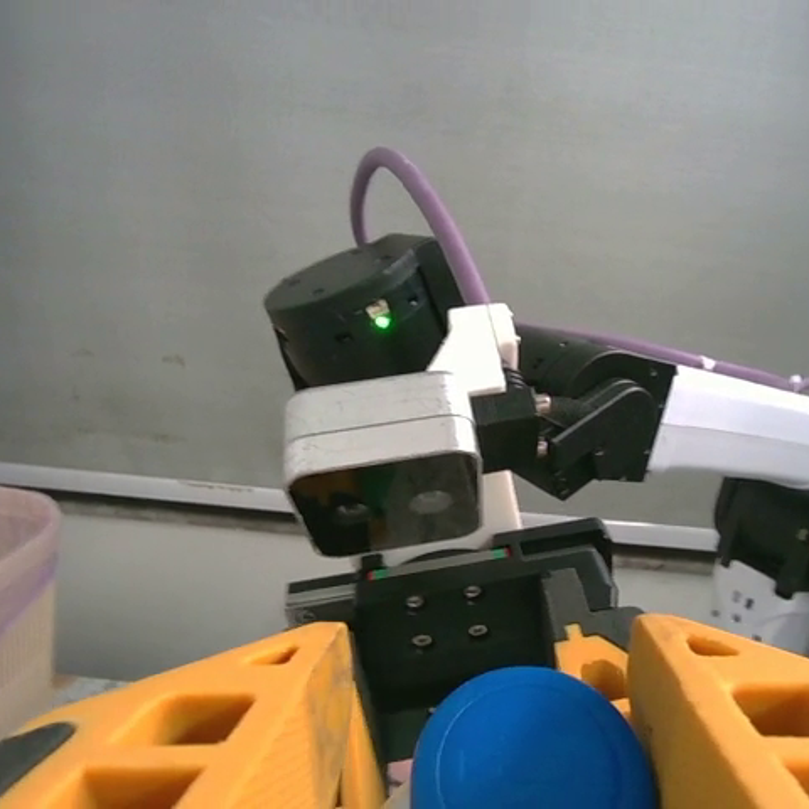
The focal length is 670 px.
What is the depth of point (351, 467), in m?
0.135
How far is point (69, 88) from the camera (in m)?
0.710
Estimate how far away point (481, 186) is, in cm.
73.6
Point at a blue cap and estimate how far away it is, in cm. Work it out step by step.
Pixel: (526, 745)
Endpoints: (420, 738), (637, 738)
Apparent size = 637 - 420 = 217 px
Physical size ≈ 2.7 cm
Distance from the camera = focal length · physical size / apparent size = 670 · 2.7 / 217 = 8.3 cm
